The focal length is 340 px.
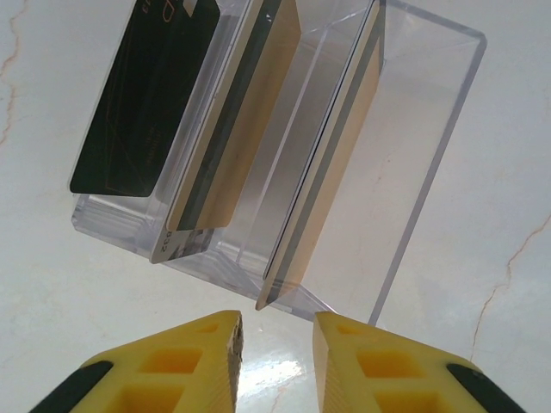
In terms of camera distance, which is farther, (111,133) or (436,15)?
(436,15)

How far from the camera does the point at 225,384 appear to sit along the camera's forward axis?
0.070 m

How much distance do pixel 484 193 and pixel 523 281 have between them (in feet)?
0.188

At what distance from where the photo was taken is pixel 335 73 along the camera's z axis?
0.160 metres

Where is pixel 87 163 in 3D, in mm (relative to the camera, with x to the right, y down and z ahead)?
(-55, -13, 100)

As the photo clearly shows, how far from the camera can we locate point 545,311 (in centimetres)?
19.2

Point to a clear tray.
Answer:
[430, 130]

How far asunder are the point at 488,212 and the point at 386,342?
0.144m

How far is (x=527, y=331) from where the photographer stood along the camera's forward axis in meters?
0.191

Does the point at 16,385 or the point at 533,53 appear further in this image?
the point at 533,53

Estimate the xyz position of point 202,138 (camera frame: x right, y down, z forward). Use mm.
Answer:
(-19, -18, 92)

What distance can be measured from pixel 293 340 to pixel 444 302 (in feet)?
0.278

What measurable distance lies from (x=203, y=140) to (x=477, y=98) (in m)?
0.152

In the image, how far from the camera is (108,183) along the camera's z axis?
0.114 metres

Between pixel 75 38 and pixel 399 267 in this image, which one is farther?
pixel 399 267

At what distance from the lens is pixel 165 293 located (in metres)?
0.158

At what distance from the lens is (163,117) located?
133 mm

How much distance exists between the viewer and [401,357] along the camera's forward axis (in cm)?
6.9
